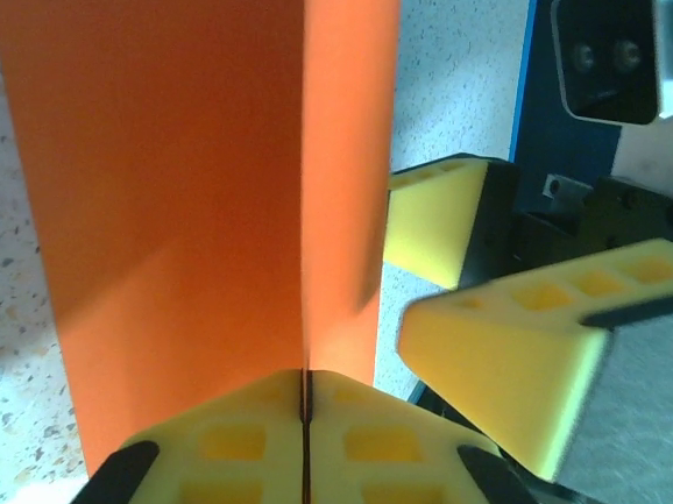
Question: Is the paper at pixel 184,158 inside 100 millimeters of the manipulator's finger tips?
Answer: Yes.

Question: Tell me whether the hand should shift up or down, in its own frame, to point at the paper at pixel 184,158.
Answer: Up.

